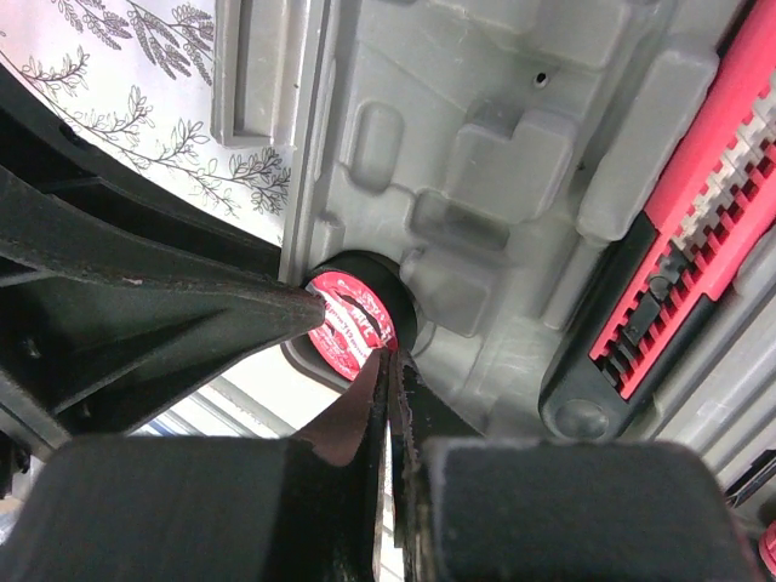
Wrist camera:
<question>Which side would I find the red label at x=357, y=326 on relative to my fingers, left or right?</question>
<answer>left</answer>
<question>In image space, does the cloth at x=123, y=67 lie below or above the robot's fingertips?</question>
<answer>above</answer>
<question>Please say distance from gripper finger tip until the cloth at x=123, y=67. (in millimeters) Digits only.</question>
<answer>133</answer>
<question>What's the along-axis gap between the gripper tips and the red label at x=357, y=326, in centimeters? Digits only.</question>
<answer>0.6</answer>
